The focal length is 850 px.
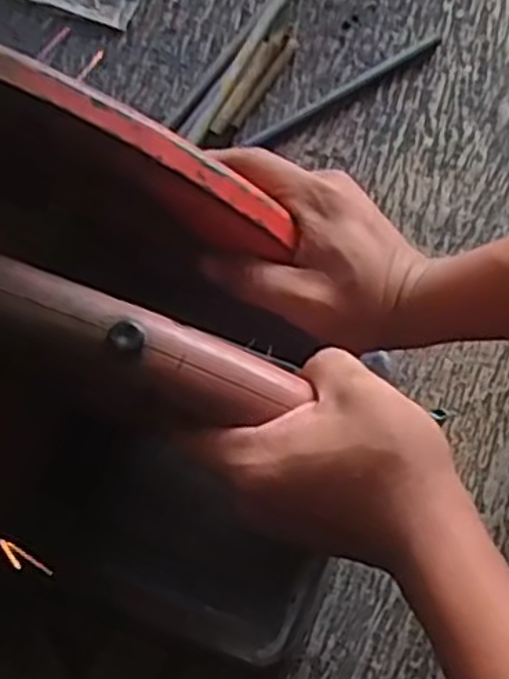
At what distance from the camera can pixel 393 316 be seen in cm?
40.5

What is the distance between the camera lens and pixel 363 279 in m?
0.40

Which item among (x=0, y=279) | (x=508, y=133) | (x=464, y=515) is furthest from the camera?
(x=508, y=133)

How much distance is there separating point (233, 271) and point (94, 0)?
0.52 metres

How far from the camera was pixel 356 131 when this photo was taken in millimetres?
778

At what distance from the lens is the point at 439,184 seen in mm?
758

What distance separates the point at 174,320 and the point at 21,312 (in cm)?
6.2

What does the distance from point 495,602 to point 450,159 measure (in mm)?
543

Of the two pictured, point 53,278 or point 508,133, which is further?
point 508,133

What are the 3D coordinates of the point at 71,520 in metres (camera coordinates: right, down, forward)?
(-0.130, 0.131, 0.627)

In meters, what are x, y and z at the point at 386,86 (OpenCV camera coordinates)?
(0.123, -0.230, 0.788)

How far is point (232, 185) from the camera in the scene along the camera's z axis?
0.39 meters

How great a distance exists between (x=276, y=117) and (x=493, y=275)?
46.2 cm

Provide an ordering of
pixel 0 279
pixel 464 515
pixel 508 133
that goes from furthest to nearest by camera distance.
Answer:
pixel 508 133, pixel 0 279, pixel 464 515

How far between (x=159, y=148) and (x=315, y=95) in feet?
1.48

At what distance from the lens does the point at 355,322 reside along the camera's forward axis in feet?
1.34

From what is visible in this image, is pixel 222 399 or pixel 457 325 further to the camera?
pixel 457 325

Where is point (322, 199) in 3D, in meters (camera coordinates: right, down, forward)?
(0.032, -0.065, 0.404)

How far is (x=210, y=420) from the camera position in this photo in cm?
36.0

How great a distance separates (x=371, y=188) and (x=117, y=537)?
1.210 feet

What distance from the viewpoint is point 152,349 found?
1.157ft

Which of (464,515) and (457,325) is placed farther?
(457,325)

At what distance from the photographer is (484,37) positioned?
0.80m
